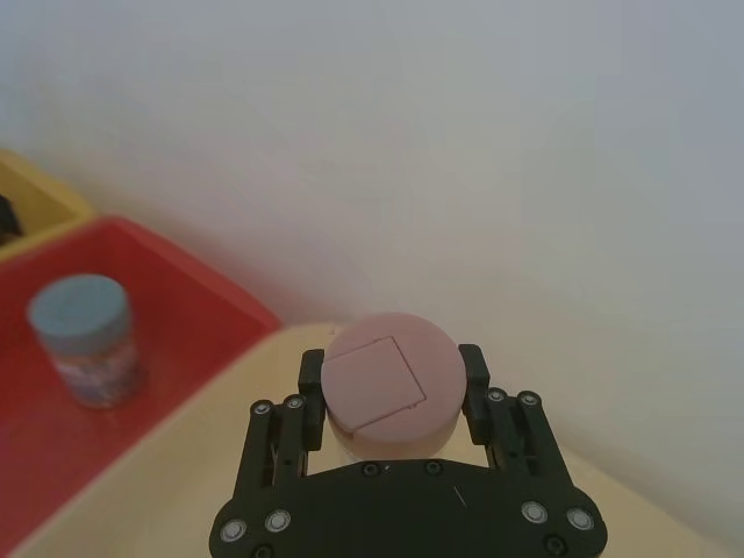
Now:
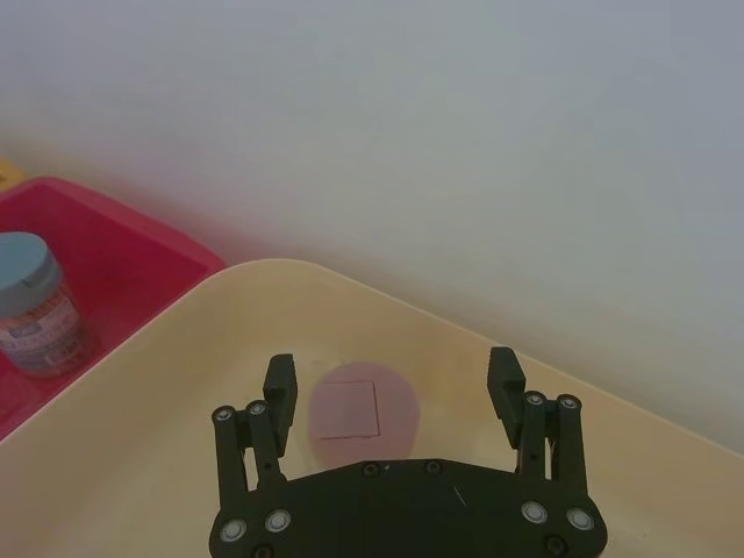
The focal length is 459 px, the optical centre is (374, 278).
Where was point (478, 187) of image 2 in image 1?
[528, 300]
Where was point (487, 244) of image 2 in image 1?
[528, 346]
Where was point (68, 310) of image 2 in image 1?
[131, 350]
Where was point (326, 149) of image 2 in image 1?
[392, 241]
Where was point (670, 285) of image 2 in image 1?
[686, 408]
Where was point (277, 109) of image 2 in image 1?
[352, 200]
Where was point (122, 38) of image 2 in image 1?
[215, 113]
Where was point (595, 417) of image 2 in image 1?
[607, 509]
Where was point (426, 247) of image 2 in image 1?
[470, 337]
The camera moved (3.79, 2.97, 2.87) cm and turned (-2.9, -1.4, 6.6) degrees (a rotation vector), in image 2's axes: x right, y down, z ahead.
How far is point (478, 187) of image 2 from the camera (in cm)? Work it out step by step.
In image 1: (528, 300)
Lens distortion: small
With the camera's turn undone = (528, 300) rotated by (2.9, 1.4, -6.6) degrees = (541, 258)
Shift in y = 258 − 187 = 71 px
Pixels from centre = 258 − 278 = -20 px
Depth = (focal length × move down − pixels from centre × move ahead) ÷ shift = (459 × 2.97 − (-20) × 2.87) ÷ 71 = (1363.23 − (-57.4)) ÷ 71 = 1420.63 ÷ 71 = 20.0 cm
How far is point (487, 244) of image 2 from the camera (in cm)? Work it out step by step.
In image 1: (528, 346)
Lens distortion: small
With the camera's turn undone = (528, 346) rotated by (2.9, 1.4, -6.6) degrees = (545, 304)
Shift in y = 304 − 244 = 60 px
Pixels from centre = 304 − 278 = 26 px
Depth = (focal length × move down − pixels from centre × move ahead) ÷ shift = (459 × 2.97 − 26 × 2.87) ÷ 60 = (1363.23 − 74.62) ÷ 60 = 1288.61 ÷ 60 = 21.5 cm
